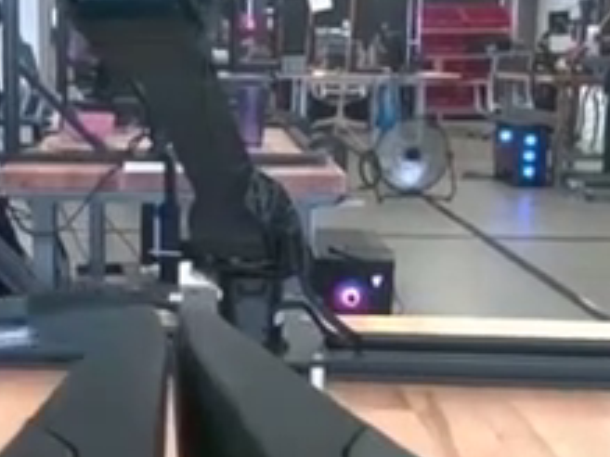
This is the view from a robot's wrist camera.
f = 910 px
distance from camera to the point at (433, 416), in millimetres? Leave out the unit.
723

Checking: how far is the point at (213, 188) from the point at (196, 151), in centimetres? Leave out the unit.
4.5

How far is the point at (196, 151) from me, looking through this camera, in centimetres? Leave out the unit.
62.6

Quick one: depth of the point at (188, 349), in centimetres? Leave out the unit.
9.6

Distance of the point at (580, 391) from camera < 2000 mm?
yes

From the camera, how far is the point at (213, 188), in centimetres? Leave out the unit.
66.3

